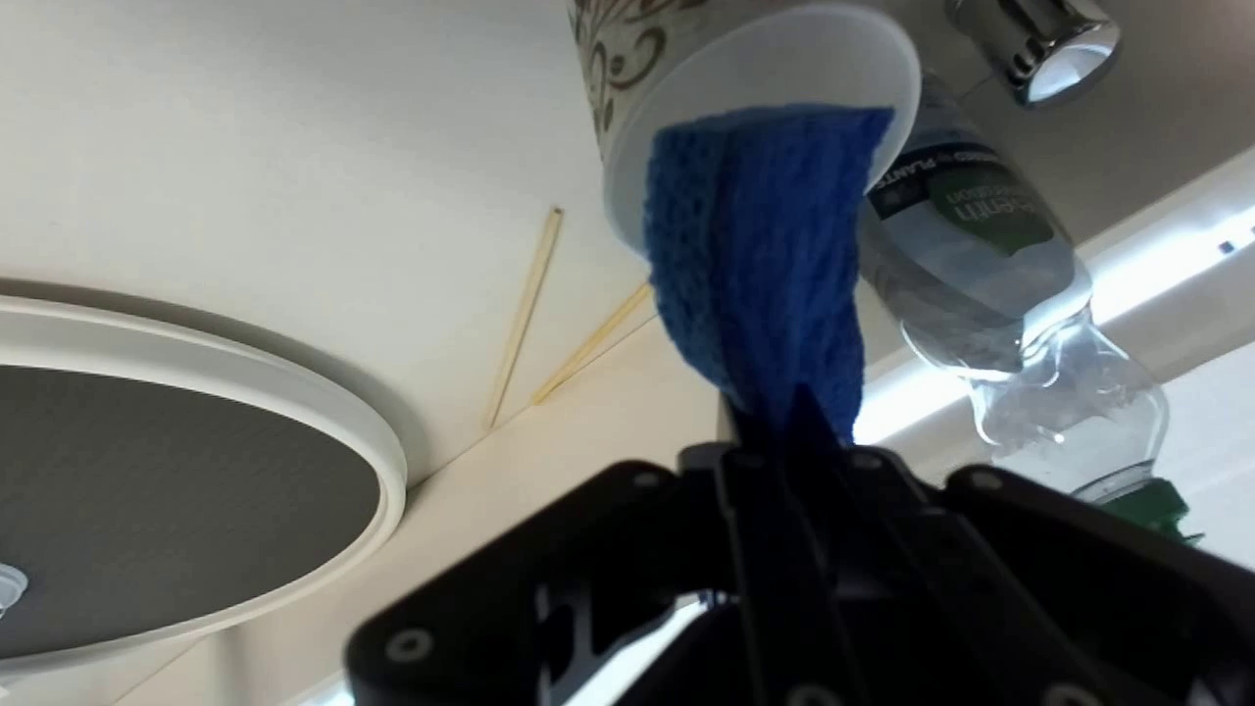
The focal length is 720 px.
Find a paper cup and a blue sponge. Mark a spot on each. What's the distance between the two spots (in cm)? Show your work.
Paper cup: at (686, 60), depth: about 15.8 cm
Blue sponge: at (756, 177), depth: about 13.4 cm
Offset across the image: about 3.4 cm
Depth offset = 15.8 - 13.4 = 2.4 cm
Distance = sqrt(offset across the image^2 + depth offset^2) = sqrt(3.4^2 + 2.4^2) = 4.2 cm
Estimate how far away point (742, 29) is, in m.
0.154
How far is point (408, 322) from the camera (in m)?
0.392
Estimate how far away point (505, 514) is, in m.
0.507
